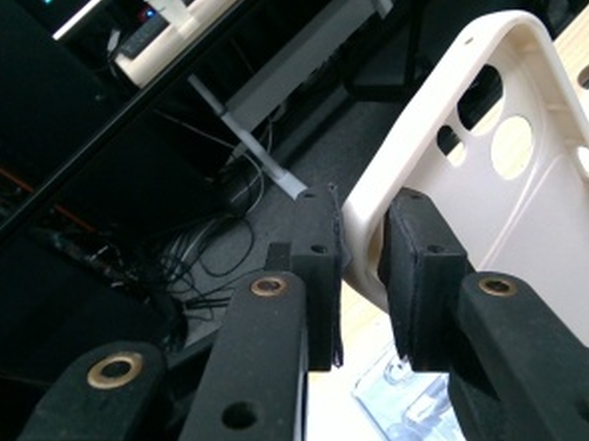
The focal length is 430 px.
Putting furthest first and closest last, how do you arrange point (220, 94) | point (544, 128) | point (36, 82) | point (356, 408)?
point (220, 94)
point (36, 82)
point (356, 408)
point (544, 128)

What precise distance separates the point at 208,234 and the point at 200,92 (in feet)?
2.020

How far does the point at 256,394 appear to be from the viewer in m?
0.054

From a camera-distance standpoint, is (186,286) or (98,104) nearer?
(98,104)

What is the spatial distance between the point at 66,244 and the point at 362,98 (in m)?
1.210

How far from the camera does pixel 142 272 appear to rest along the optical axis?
1799mm

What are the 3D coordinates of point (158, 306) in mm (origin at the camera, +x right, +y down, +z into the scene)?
(-479, 307, 1592)

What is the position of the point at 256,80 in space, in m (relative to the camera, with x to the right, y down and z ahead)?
(-0.134, -0.509, 1.600)

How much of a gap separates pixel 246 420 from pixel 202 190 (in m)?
1.702

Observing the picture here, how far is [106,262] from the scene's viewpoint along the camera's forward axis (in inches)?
69.96

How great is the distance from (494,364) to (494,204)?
0.113 meters

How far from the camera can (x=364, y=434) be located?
0.331 metres

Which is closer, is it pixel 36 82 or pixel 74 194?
pixel 36 82

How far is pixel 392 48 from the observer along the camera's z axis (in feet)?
3.473

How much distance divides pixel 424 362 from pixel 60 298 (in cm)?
145.0

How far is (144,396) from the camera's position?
58 mm

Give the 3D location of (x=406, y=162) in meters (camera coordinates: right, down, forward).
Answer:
(0.029, -0.015, 0.109)

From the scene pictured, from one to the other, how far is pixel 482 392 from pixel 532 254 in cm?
12.1

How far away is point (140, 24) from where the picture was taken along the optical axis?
54.89 inches

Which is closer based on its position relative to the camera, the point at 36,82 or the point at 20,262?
the point at 20,262

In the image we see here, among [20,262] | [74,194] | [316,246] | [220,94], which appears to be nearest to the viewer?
[316,246]

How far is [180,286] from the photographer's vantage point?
1.762 metres

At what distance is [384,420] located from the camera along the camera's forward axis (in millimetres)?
328
